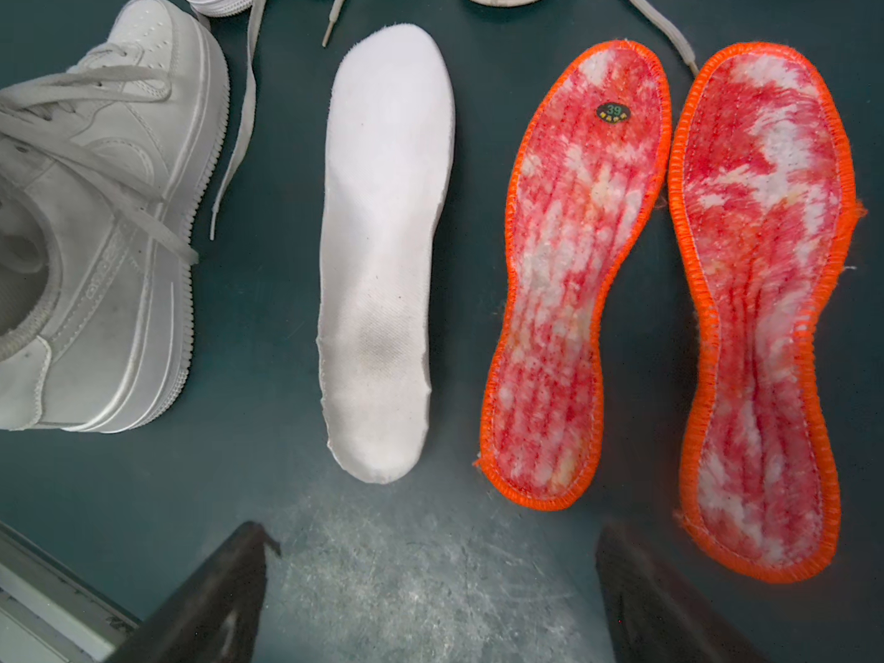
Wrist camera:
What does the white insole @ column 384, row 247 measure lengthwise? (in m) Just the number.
0.262
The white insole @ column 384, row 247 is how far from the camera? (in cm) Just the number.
23.4
